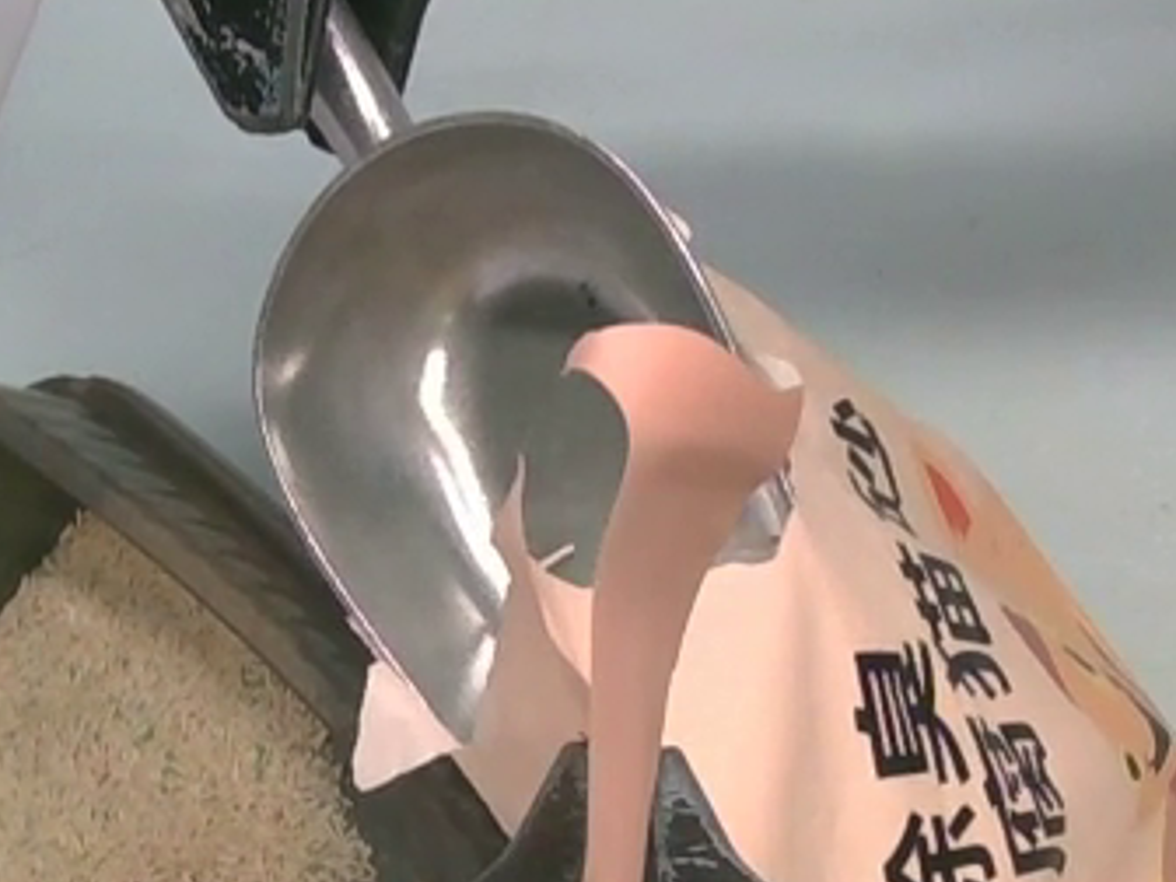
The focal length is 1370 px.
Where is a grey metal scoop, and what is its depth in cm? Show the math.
Position in the image: (446, 271)
Opposite edges: (302, 522), (562, 131)
Size in pixels = √((562 − 302)² + (522 − 131)²) = 470 px
True size ≈ 7.9 cm
Distance = focal length × true size ÷ size in pixels = 1370 × 7.9 ÷ 470 = 23.0 cm
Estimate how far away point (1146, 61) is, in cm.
44.0
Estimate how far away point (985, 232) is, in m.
0.446
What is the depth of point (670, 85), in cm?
51.2
